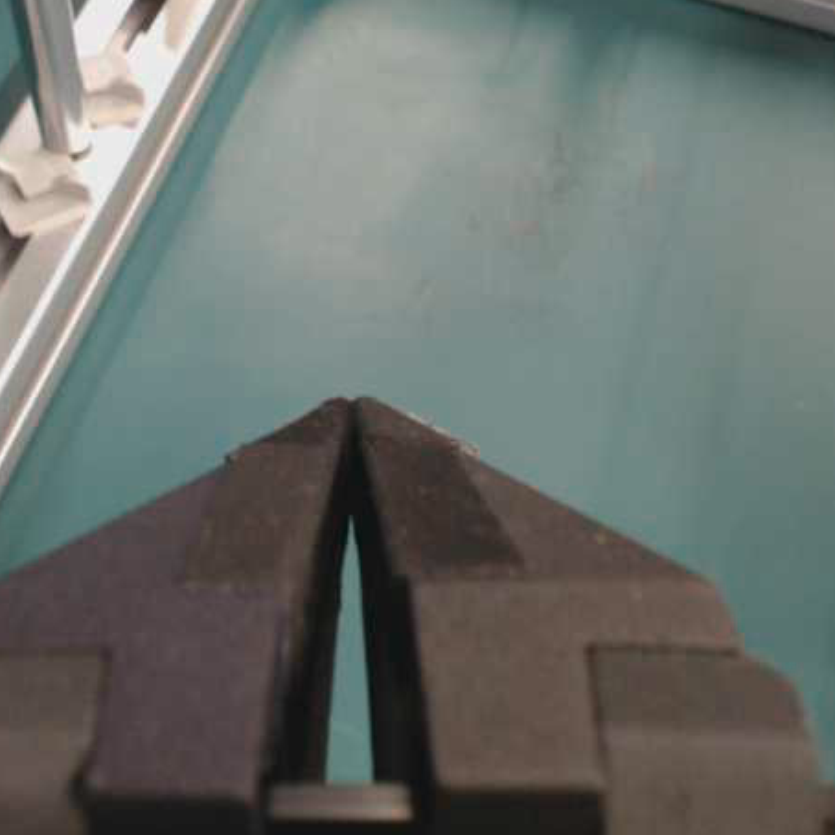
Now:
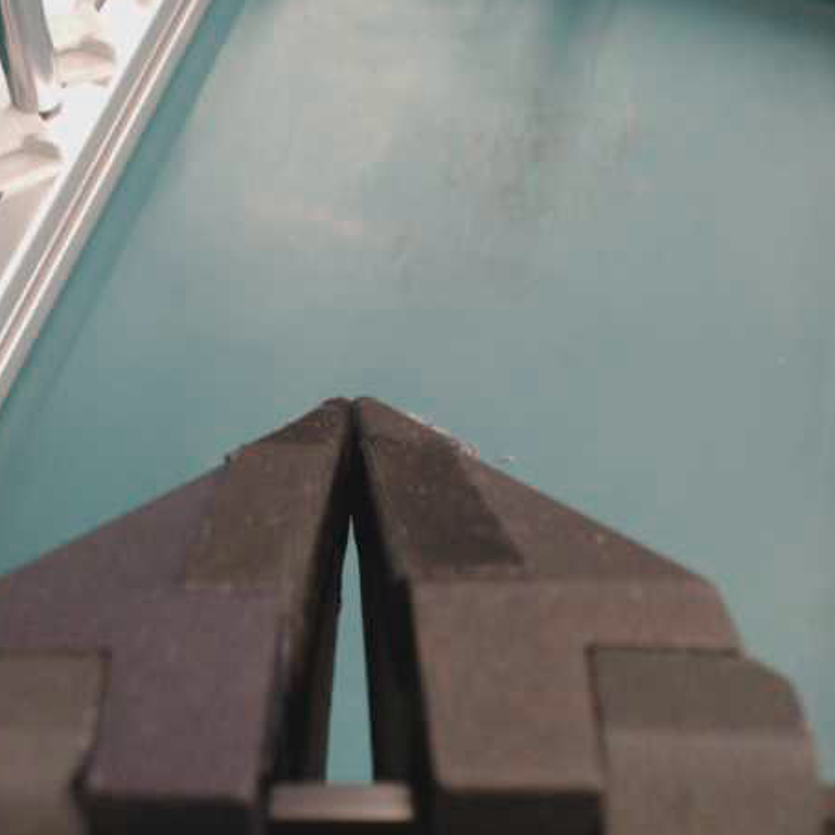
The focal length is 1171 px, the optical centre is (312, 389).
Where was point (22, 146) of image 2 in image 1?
[53, 187]
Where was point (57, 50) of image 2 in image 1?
[88, 92]
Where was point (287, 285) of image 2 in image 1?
[312, 325]
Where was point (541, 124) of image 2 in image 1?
[563, 166]
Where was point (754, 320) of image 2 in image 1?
[776, 363]
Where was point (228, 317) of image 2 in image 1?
[253, 356]
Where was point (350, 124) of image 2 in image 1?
[373, 165]
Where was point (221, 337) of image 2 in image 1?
[246, 376]
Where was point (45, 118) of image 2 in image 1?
[75, 160]
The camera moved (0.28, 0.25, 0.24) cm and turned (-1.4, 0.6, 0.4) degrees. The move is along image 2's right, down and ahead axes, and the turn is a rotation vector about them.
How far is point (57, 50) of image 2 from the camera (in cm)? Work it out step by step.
Match in image 1: (88, 92)
Lens distortion: small
Corrected for the turn = (88, 92) rotated by (1.4, -0.6, -0.4) degrees = (72, 62)
Disparity in x = 72 - 57 = 15 px
Pixels from centre = 72 - 312 = -240 px
Depth = (focal length * move right - pixels from centre * move ahead) / disparity = (1171 * 0.28 - (-240) * 0.24) / 15 = (327.88 - (-57.6)) / 15 = 385.48 / 15 = 25.7 cm
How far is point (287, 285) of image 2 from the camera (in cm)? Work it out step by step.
Match in image 1: (312, 325)
Lens distortion: small
Corrected for the turn = (312, 325) rotated by (1.4, -0.6, -0.4) degrees = (299, 296)
Disparity in x = 299 - 287 = 12 px
Pixels from centre = 299 - 312 = -13 px
Depth = (focal length * move right - pixels from centre * move ahead) / disparity = (1171 * 0.28 - (-13) * 0.24) / 12 = (327.88 - (-3.12)) / 12 = 331 / 12 = 27.6 cm
